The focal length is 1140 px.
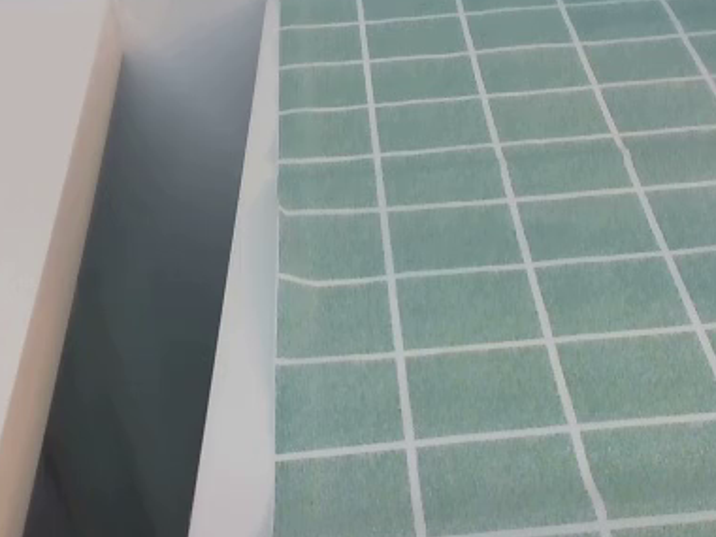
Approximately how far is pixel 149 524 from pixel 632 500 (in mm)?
599

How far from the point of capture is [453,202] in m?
0.485

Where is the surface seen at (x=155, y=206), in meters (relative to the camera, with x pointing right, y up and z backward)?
(-0.124, 0.038, -0.715)

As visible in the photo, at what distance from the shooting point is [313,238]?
0.468 metres

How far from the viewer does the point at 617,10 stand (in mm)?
608

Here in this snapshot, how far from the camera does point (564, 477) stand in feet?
1.205

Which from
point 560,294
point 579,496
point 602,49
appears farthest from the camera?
point 602,49

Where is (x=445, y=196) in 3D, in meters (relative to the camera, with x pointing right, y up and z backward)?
(0.037, 0.031, -0.488)

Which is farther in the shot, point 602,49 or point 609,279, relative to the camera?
point 602,49

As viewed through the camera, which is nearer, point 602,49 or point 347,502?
point 347,502

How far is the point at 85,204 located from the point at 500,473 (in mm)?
246

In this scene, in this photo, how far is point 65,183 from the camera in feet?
1.640

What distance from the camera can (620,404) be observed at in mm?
392

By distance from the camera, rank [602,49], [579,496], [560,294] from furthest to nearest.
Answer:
1. [602,49]
2. [560,294]
3. [579,496]

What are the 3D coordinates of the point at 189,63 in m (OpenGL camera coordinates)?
(-0.094, 0.115, -0.658)

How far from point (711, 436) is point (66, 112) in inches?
12.92

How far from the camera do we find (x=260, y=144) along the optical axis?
1.718 ft

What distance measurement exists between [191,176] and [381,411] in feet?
1.129

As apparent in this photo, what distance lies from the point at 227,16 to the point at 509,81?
6.83 inches

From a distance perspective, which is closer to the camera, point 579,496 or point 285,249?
point 579,496

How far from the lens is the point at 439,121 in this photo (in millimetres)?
534

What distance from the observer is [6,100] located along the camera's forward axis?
1.813ft

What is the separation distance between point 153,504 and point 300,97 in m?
0.438
